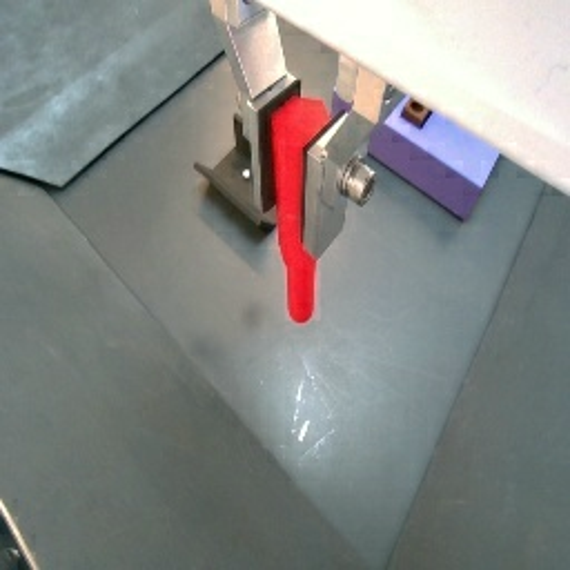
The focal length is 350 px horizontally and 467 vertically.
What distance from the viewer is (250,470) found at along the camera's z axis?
32.5 centimetres

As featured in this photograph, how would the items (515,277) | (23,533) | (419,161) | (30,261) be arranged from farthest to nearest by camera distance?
1. (419,161)
2. (515,277)
3. (30,261)
4. (23,533)

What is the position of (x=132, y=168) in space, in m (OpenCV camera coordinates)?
(-0.219, -0.131, 0.518)

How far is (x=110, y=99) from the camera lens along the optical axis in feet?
1.725

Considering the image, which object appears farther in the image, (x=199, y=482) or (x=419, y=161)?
(x=419, y=161)

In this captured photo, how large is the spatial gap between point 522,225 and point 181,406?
48.3 centimetres

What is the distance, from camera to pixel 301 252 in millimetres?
149

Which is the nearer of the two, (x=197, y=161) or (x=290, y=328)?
(x=290, y=328)

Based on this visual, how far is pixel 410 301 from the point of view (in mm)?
434

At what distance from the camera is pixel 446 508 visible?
316 mm

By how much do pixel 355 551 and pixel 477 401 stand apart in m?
0.172

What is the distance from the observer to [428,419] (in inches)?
14.85

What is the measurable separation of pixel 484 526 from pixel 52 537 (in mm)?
319

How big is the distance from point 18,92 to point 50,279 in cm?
24.4

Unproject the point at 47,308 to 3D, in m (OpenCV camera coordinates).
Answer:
(-0.223, 0.017, 0.333)

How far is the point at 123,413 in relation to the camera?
0.971 feet

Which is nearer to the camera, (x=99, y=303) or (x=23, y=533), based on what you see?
(x=23, y=533)

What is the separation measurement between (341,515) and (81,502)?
232 millimetres

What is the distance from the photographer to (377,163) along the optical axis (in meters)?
0.527

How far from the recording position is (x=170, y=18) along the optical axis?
575 millimetres

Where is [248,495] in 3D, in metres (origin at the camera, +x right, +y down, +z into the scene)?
(-0.027, 0.138, 0.303)

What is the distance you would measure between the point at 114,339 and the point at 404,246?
36.4 centimetres

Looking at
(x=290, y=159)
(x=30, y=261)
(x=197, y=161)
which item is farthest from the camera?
(x=197, y=161)
